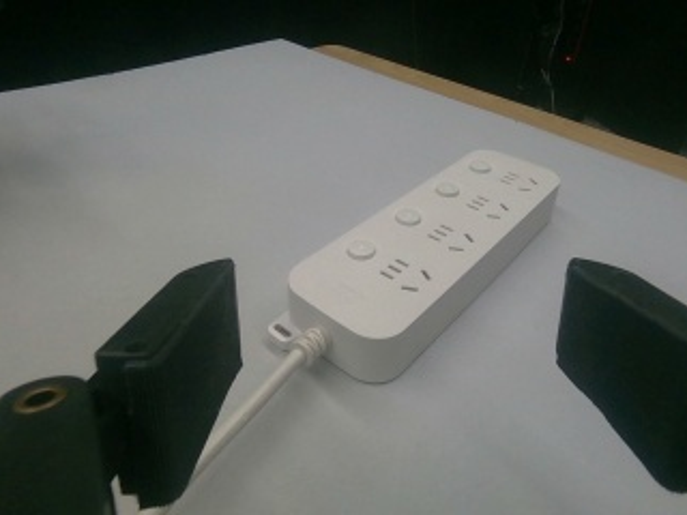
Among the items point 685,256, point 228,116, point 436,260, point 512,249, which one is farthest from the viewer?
point 228,116

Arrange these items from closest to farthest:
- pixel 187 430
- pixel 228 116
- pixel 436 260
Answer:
pixel 187 430 < pixel 436 260 < pixel 228 116

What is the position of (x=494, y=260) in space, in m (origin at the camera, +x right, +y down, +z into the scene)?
(0.085, 0.002, 0.260)

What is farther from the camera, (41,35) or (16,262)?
(41,35)

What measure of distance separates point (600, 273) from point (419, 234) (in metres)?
0.166

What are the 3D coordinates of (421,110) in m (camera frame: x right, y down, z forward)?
(0.082, -0.153, 0.484)

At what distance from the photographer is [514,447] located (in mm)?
191

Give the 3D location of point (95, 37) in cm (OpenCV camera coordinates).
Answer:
(-34.1, -30.4, 64.3)

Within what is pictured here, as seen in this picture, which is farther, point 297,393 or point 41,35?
point 41,35

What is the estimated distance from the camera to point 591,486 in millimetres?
179

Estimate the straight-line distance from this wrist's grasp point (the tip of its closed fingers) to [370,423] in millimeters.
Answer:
108

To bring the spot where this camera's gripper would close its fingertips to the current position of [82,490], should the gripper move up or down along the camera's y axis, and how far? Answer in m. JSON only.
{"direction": "down", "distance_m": 0.016}

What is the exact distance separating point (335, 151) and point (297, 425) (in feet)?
0.870

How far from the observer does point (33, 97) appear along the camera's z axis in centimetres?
49.5

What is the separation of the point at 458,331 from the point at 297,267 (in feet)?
0.294

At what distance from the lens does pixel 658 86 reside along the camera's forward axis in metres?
1.576

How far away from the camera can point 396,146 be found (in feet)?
1.363

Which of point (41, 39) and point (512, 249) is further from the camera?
point (41, 39)

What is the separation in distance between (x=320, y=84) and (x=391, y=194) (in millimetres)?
256

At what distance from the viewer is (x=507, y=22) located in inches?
63.21

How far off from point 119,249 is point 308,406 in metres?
0.167

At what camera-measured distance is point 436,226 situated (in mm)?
261

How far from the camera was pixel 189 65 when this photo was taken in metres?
0.594

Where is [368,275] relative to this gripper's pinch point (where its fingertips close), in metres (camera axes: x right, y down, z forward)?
(0.002, 0.002, 0.115)

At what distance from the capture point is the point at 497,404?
20.8 centimetres

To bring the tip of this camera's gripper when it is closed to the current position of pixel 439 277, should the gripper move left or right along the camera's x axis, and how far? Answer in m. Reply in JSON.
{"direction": "right", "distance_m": 0.036}

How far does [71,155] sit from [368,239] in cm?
28.9
